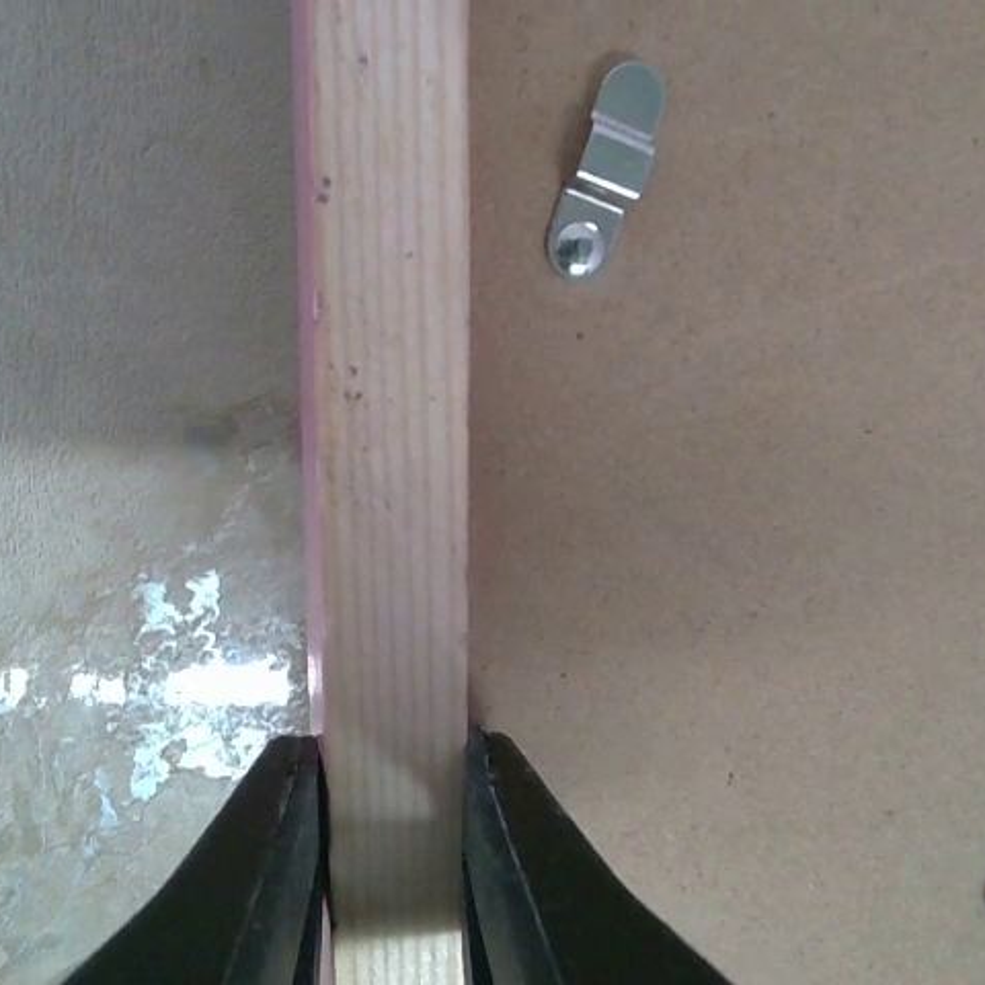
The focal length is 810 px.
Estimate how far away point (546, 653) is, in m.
0.156
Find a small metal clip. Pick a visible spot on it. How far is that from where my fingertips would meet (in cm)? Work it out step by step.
Where the fingertips would meet: at (393, 778), depth ≈ 9.5 cm
Small metal clip: at (610, 179), depth ≈ 13.7 cm
Forward = object depth - fingertip depth = 13.7 - 9.5 = 4.2 cm
Right of the fingertips ≈ 3.8 cm
Down from the fingertips ≈ -8.8 cm
Total distance = √(forward² + right² + down²) = √(4.2² + 3.8² + (-8.8)²) = 10.5 cm
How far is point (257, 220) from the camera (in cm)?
13.3
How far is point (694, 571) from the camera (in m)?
0.156
